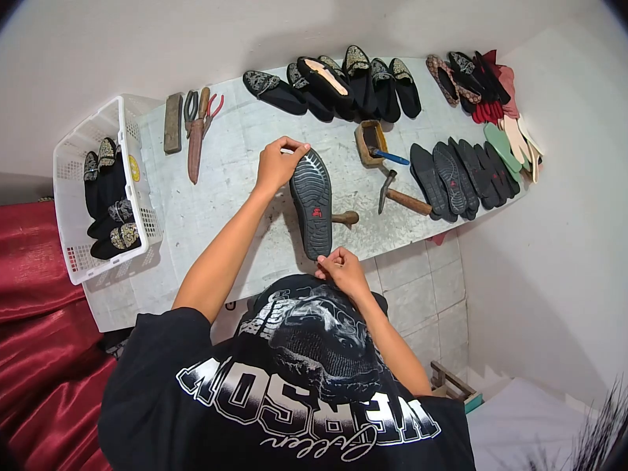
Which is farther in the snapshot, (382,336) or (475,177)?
(475,177)

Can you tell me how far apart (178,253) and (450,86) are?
1.140 m

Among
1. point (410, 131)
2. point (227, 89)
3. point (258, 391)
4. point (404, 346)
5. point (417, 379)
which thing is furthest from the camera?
point (410, 131)

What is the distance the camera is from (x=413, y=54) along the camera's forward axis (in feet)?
2.312

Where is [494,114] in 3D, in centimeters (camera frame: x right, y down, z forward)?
(79.1, -52.7, 73.6)

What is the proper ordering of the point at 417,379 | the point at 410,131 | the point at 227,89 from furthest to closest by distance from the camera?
the point at 410,131 → the point at 227,89 → the point at 417,379

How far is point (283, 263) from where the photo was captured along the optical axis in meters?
0.678

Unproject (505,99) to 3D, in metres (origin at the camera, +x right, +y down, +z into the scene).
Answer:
(0.879, -0.624, 0.710)

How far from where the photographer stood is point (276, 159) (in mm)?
440

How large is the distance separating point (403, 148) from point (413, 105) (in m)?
0.185

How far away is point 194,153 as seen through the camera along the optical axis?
62.2 cm

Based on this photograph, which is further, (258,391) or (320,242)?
(320,242)

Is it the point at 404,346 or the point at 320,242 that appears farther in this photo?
the point at 320,242

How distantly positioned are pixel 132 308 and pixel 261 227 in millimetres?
545

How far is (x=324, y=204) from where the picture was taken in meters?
0.505

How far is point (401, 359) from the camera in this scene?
0.392 m

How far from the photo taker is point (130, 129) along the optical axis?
1.716ft

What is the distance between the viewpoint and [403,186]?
727 millimetres

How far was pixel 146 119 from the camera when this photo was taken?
1.978 feet

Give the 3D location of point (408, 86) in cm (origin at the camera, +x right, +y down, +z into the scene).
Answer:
(34.8, -54.4, 71.4)

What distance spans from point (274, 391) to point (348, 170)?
629mm

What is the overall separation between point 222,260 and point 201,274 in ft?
0.137

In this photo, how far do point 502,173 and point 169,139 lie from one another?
124.3 centimetres
